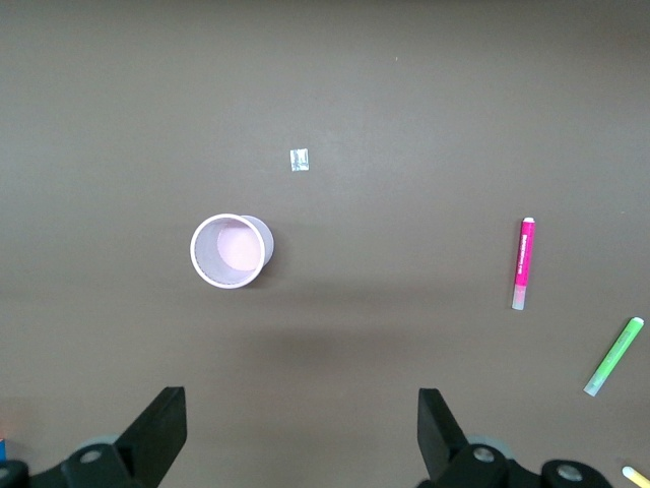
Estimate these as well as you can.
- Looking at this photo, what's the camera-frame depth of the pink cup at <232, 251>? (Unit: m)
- 0.546 m
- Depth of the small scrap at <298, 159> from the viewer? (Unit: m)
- 0.543 m
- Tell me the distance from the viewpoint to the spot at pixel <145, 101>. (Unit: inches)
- 21.1 in
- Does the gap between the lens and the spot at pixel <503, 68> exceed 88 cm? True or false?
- false
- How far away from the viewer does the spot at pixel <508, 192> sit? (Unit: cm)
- 54.6 cm
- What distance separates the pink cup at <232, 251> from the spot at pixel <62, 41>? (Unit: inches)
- 14.3 in
